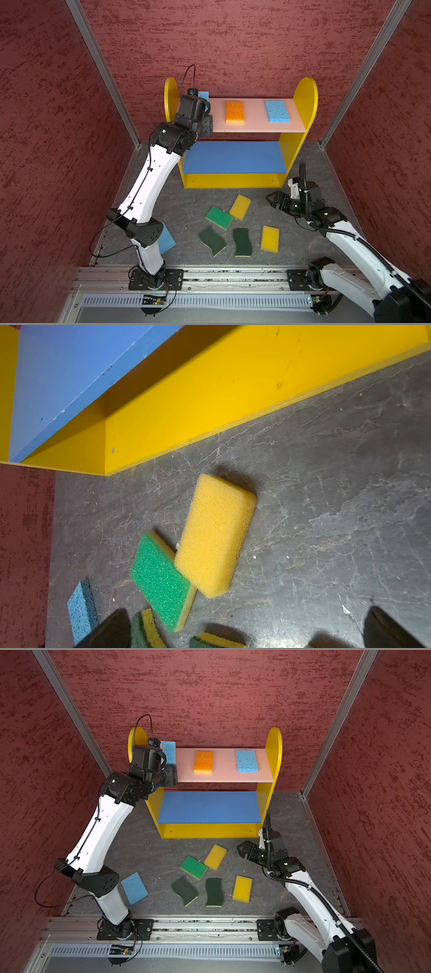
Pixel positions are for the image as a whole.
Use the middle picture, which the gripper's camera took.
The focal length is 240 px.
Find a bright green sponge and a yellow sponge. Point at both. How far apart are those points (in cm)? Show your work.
Bright green sponge: at (162, 581), depth ≈ 30.9 cm
Yellow sponge: at (215, 534), depth ≈ 25.5 cm
Difference in the image plane ≈ 10.0 cm
Depth difference = 30.9 − 25.5 = 5.4 cm
Distance = √(difference in the image plane² + depth difference²) = √(10.0² + 5.4²) = 11.4 cm
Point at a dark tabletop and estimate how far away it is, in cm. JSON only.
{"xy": [424, 501], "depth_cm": 17.3}
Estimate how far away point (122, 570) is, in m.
0.406
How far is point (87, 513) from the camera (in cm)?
50.6
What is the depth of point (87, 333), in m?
0.199
